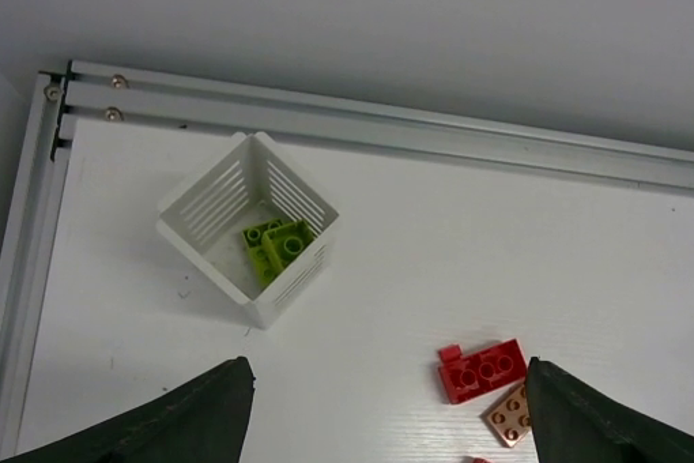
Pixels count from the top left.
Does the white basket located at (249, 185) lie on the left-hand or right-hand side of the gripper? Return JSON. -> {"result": "left"}
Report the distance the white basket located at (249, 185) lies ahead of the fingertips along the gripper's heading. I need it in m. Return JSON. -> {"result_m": 0.230}
